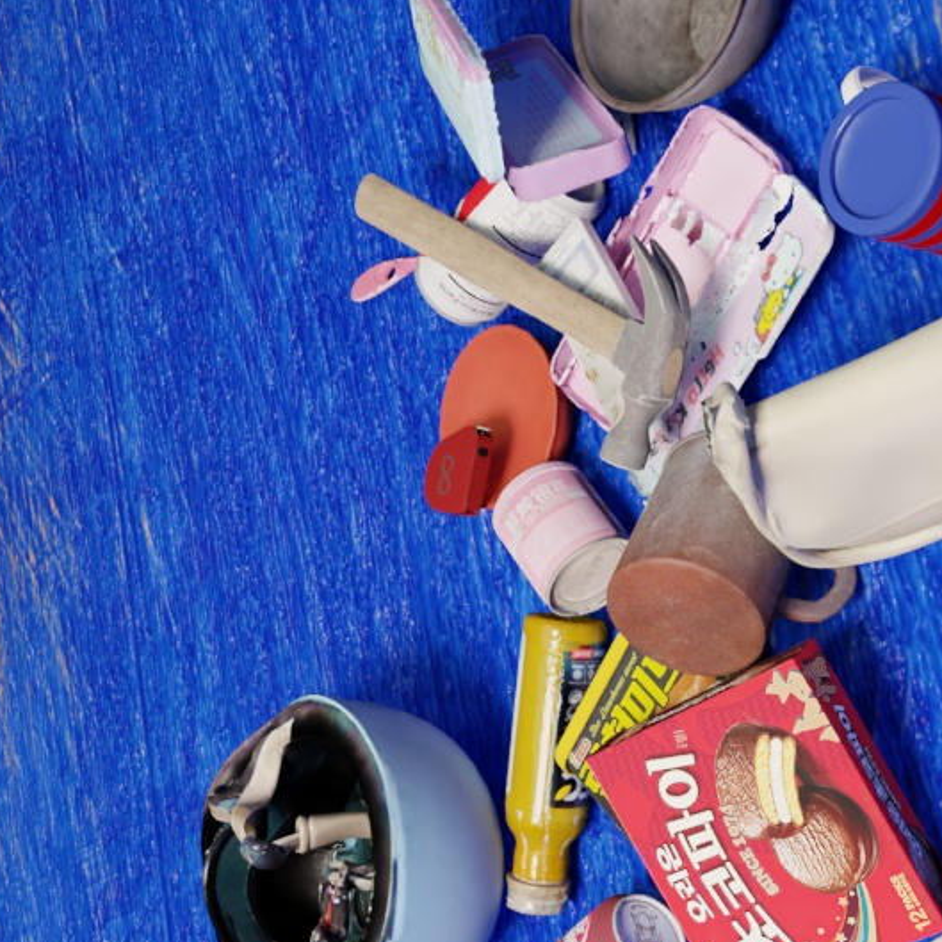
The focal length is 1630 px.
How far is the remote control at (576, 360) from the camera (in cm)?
96.0
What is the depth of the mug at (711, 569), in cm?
87.2
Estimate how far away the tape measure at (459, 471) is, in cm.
108.1
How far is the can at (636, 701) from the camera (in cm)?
93.0
